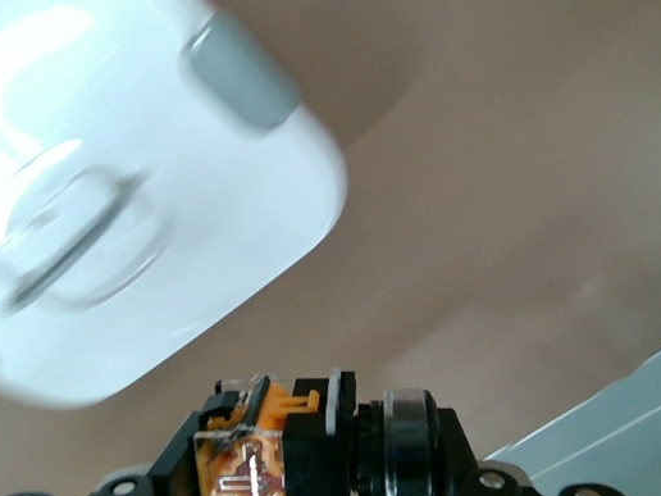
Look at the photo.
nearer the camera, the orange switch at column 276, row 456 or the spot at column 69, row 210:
the orange switch at column 276, row 456
